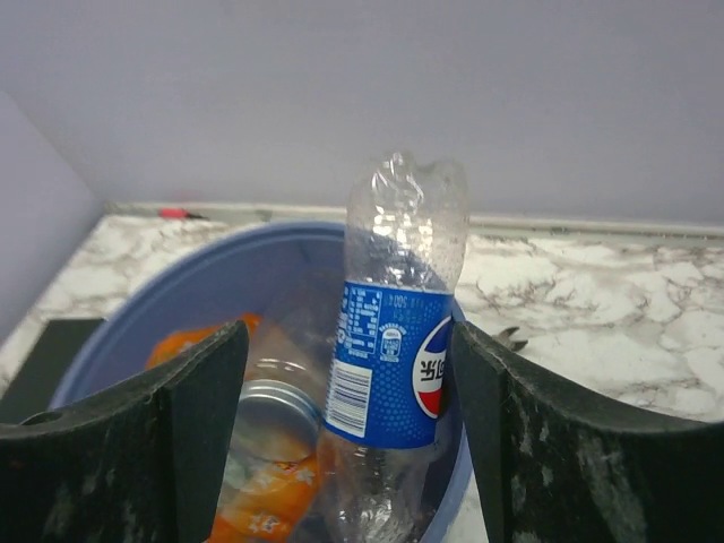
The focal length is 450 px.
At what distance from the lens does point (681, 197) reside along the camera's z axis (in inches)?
21.71

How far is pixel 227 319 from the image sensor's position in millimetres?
343

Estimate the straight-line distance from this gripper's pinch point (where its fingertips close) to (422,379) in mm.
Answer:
75

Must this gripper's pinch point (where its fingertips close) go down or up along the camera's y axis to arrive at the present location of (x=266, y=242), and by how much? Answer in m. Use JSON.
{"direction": "up", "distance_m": 0.042}

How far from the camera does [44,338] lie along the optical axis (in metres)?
0.636

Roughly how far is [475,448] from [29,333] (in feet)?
2.604

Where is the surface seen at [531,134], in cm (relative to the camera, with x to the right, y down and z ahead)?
(20.1, -17.1, 53.5)

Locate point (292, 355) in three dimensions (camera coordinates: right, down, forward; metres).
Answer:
(-0.042, 0.046, 0.254)

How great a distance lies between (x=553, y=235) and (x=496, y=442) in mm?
563

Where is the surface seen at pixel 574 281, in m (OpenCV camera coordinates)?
(0.262, 0.008, 0.555)

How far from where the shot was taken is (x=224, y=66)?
56.6 centimetres

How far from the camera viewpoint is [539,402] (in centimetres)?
8.0

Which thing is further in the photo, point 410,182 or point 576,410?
point 410,182

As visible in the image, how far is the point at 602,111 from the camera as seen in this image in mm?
491

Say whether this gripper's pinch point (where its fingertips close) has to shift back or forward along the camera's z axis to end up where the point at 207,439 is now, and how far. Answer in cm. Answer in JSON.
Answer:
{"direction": "back", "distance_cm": 3.7}

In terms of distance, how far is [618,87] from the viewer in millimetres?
466

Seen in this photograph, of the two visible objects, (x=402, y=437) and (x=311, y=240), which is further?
(x=311, y=240)

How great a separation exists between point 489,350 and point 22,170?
888mm

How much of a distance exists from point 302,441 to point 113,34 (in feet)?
1.950

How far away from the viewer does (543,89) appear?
19.23 inches

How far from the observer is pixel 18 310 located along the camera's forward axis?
29.25 inches

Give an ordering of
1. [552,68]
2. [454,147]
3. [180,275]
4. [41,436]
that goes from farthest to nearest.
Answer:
[454,147]
[552,68]
[180,275]
[41,436]

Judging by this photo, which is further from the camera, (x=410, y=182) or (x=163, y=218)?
(x=163, y=218)

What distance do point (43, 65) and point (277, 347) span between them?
662mm

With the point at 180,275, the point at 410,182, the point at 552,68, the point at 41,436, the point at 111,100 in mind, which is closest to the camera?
the point at 41,436

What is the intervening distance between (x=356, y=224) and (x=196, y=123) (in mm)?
542

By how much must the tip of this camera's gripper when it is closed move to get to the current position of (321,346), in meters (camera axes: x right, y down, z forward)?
(-0.020, 0.022, 0.110)
